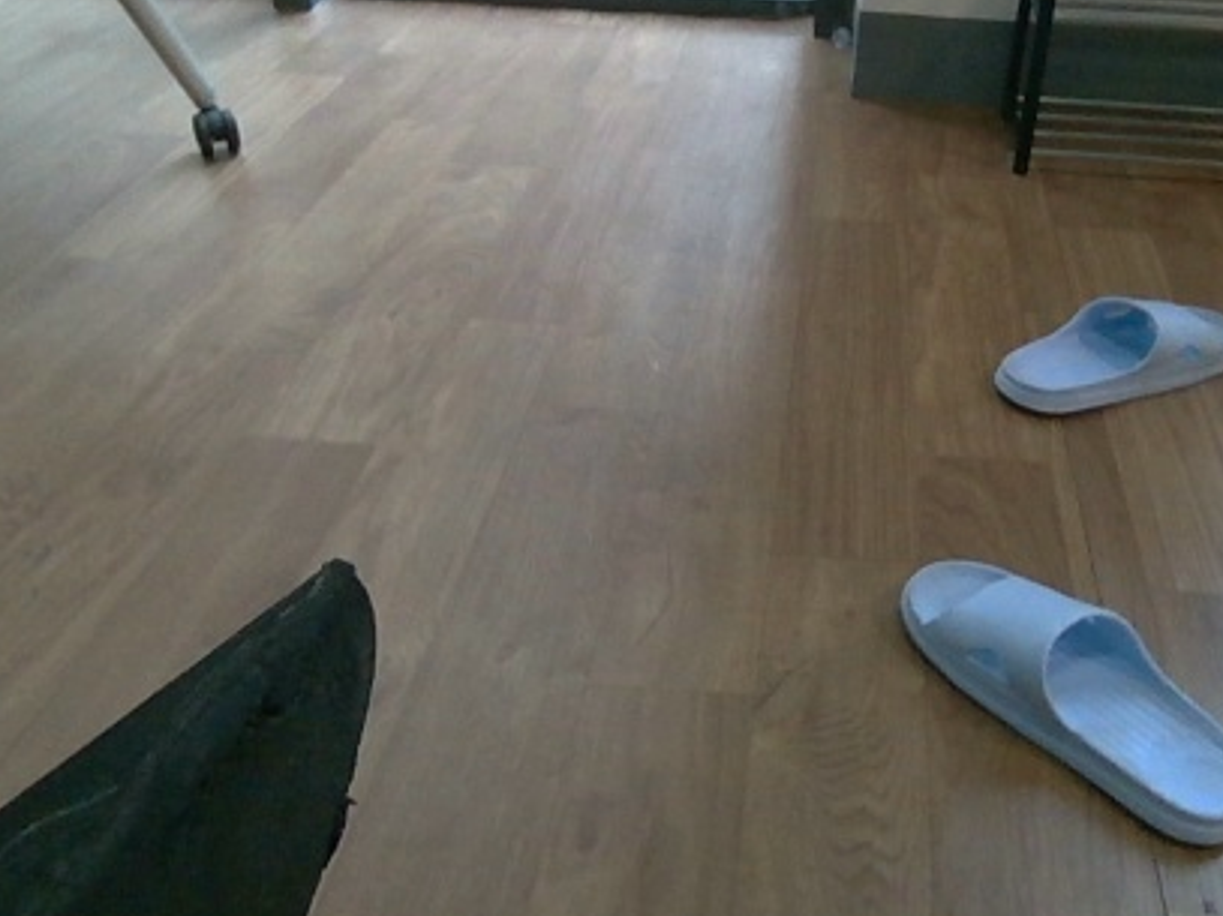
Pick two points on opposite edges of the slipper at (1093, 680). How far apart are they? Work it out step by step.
Real span ≈ 8.7 cm
Edge pixels: (1046, 748), (1130, 628)
Span in the image = √((1130 − 1046)² + (748 − 628)²) = 146 px
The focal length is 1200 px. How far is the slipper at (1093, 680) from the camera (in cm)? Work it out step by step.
Distance from the camera = focal length × real span / span in the image = 1200 × 8.7 / 146 = 71.5 cm
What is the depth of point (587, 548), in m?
0.841
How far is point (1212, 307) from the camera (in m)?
1.151
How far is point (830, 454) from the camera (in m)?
0.940
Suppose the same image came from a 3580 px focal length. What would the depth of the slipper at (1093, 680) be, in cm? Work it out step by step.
Distance from the camera = focal length × real span / span in the image = 3580 × 8.7 / 146 = 213.3 cm
